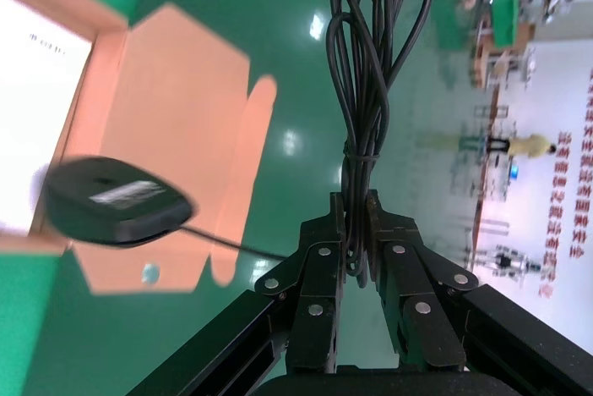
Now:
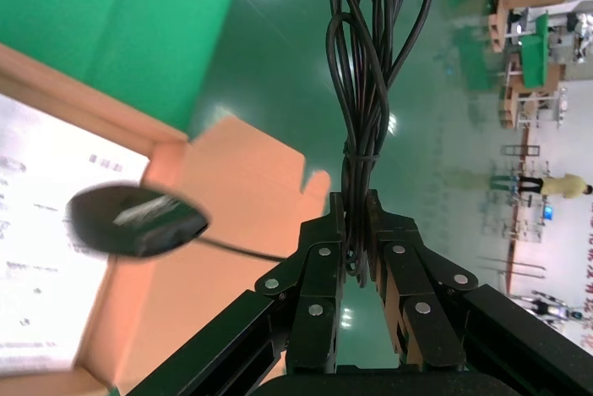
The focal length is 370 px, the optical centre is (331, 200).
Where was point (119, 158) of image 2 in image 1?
[61, 42]
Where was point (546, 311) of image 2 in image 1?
[509, 264]
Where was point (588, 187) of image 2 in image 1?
[551, 147]
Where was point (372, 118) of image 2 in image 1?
on the gripper
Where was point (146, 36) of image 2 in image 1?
out of view
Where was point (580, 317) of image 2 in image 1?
[539, 270]
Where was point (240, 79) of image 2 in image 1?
out of view
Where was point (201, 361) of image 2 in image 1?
on the gripper
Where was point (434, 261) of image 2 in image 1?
on the gripper
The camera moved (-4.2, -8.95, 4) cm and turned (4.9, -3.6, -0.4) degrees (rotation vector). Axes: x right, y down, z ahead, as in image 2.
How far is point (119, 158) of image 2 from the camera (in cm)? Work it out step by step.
Same point in image 1: (61, 42)
Lens distortion: small
Without the rotation = (61, 42) rotated by (-4.9, 3.6, 0.4) degrees = (104, 82)
Disparity in y = 82 - 158 = -76 px
Pixels from centre = 82 - 200 = -118 px
Depth = (focal length × move down - pixels from centre × move ahead) / disparity = (370 × (-8.95) - (-118) × 4) / (-76) = (-3311.5 - (-472)) / (-76) = -2839.5 / (-76) = 37.4 cm
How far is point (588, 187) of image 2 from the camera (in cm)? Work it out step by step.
Same point in image 1: (551, 147)
Lens distortion: small
Without the rotation = (551, 147) rotated by (-4.9, 3.6, 0.4) degrees = (582, 179)
Disparity in y = 179 - 187 = -8 px, too small to triangulate
Estimated depth ≈ 393.5 cm
